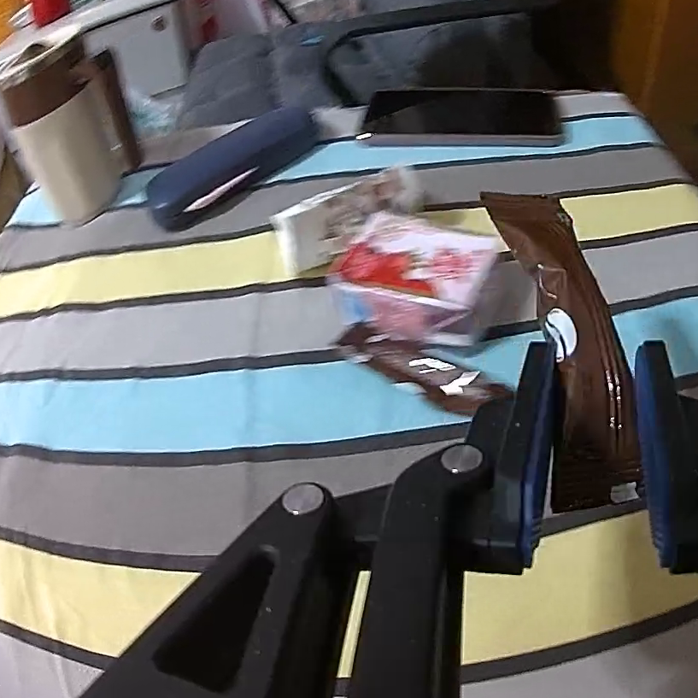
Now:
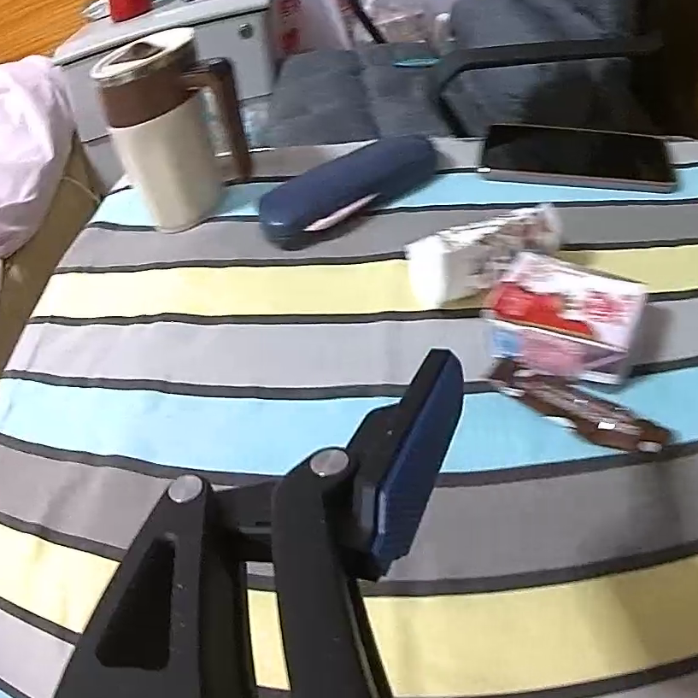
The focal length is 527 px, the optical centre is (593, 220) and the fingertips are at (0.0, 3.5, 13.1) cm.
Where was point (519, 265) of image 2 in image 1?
[370, 226]
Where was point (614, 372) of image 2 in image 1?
[465, 332]
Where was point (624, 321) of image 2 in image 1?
[472, 277]
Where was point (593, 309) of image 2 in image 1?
[440, 267]
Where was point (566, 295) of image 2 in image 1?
[415, 254]
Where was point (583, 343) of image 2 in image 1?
[424, 303]
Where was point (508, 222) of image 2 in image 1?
[362, 183]
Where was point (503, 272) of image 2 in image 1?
[354, 234]
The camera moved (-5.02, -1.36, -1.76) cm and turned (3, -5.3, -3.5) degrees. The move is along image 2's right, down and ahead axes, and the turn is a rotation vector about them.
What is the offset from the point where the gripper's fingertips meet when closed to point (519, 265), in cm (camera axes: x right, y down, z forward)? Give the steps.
Match in image 1: (370, 226)
Lens distortion: too large to triangulate
Depth by eye ≈ 27.5 cm
Right of the camera = (x − centre x) × depth / focal length = (519 − 593) × 27.5 / 527 = -3.9 cm
Down from the camera = (y − centre y) × depth / focal length = (265 − 220) × 27.5 / 527 = 2.3 cm
Offset = (right, down, depth) − fingertips = (-3.9, 2.3, 27.5) − (0.0, 3.5, 13.1) = (-3.9, -1.2, 14.4) cm
Between the fingers? no
